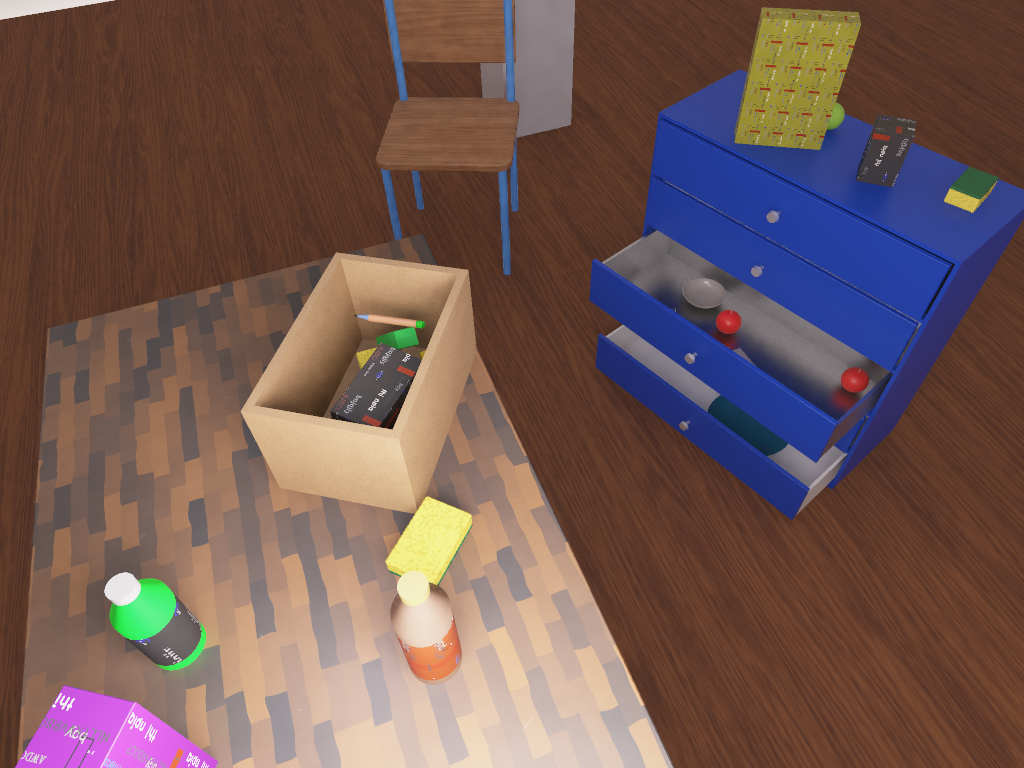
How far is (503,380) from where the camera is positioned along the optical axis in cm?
229.4

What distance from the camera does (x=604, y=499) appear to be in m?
2.001

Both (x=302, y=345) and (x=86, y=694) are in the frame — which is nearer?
(x=86, y=694)

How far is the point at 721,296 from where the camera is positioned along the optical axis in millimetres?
2008

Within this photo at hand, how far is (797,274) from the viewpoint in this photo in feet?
5.525

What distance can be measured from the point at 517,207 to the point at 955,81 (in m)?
2.265

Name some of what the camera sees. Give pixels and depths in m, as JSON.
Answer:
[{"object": "sponge", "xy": [430, 540], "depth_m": 0.901}]

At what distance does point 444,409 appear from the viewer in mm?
1005

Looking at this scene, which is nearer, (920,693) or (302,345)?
(302,345)

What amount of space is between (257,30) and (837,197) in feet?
11.849

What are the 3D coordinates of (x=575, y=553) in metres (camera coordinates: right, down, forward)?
(0.167, 0.446, 1.898)

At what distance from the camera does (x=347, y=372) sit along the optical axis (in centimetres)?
112.1

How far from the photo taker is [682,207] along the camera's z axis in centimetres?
185.9

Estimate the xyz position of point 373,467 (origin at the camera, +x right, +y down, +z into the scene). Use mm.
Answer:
(-171, 103, 890)

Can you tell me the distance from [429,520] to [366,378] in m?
0.200

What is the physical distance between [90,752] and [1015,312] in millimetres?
2784

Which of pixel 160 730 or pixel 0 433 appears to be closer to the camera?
pixel 160 730

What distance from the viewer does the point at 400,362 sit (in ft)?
3.136
